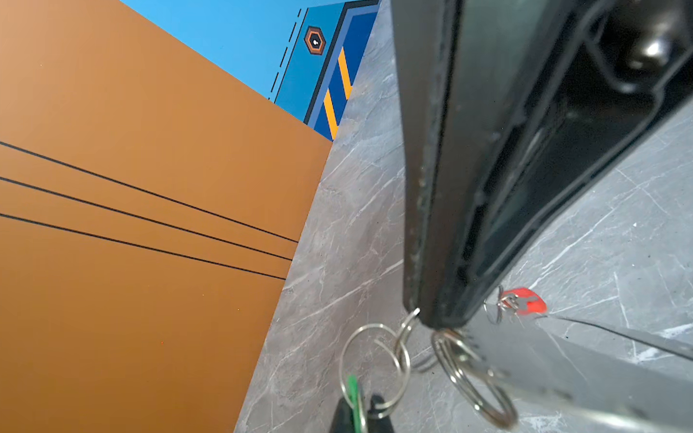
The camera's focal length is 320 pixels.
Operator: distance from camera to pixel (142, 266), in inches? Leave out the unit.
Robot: 19.3
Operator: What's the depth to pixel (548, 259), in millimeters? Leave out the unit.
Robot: 335
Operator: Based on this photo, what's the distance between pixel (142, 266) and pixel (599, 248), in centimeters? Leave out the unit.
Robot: 57.7
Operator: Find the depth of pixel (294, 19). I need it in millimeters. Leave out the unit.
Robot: 581
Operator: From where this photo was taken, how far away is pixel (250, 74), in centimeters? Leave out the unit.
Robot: 54.9
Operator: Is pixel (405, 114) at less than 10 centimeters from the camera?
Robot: yep
